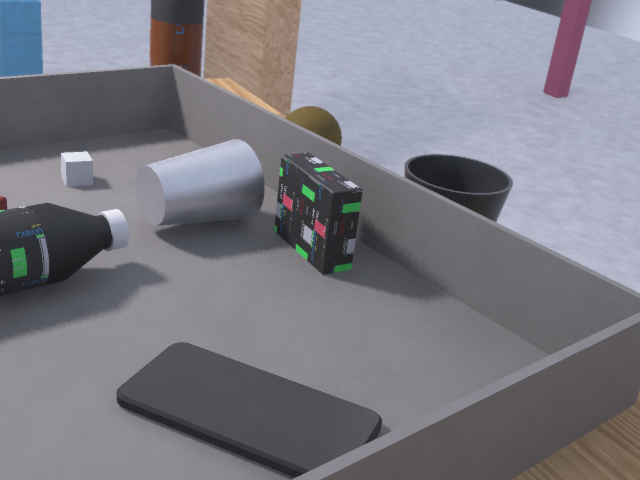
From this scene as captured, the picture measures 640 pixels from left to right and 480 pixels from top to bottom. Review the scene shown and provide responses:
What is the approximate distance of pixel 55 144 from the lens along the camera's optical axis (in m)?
0.840

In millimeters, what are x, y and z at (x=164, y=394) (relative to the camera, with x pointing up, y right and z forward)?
(-90, -91, 474)

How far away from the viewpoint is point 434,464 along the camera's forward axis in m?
0.391

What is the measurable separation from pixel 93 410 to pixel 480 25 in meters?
5.341

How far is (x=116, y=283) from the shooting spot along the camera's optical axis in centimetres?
59.9

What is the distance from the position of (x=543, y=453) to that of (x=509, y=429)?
0.189 feet

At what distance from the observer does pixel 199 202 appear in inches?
26.02

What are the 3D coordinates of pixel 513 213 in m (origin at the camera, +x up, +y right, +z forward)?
(0.081, 0.590, 2.469)

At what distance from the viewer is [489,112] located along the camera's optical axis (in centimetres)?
348.2

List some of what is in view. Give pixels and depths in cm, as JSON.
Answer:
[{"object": "phone", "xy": [247, 409], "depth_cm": 47.0}, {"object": "block", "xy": [76, 169], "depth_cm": 74.4}]

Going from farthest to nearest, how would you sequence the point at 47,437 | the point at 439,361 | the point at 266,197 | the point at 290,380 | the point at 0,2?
the point at 0,2, the point at 266,197, the point at 439,361, the point at 290,380, the point at 47,437

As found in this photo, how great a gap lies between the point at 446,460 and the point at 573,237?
2.073 metres

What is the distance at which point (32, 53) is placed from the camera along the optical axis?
1.605 meters

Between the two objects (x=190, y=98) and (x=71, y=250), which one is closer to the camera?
(x=71, y=250)

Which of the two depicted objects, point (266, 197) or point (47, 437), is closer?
point (47, 437)

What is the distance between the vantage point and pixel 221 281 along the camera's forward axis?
2.032 ft

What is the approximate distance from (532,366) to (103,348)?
269 mm

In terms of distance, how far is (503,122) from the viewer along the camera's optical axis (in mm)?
3366
